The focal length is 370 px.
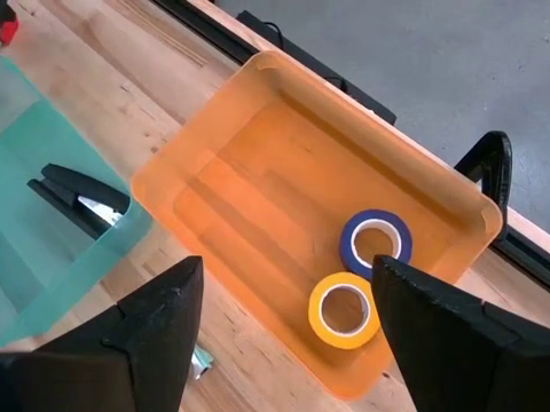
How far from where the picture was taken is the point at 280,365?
0.330m

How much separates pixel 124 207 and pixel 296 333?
0.676 feet

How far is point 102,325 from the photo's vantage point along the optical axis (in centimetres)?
6.4

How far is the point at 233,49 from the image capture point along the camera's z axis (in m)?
0.426

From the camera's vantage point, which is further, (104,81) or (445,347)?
(104,81)

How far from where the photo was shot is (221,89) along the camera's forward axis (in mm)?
338

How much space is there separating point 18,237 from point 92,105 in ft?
0.563

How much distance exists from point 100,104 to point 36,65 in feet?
0.391

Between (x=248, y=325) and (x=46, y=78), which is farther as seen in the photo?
(x=46, y=78)

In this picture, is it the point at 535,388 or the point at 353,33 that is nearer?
the point at 535,388

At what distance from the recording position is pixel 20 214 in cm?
40.0

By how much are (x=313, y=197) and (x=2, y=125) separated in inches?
15.36

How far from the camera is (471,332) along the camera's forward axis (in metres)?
0.066

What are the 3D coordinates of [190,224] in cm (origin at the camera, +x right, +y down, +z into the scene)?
(-8.6, 1.9, 37.6)

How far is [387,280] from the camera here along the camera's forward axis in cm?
9.7

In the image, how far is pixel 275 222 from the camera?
14.44 inches

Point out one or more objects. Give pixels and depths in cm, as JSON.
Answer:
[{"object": "blue tape roll", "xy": [376, 242], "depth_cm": 35.1}, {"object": "orange tray", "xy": [229, 199], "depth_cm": 37.9}, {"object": "yellow tape roll", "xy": [345, 309], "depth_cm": 33.5}]

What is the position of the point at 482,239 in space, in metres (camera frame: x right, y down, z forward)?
(0.158, 0.026, 0.290)
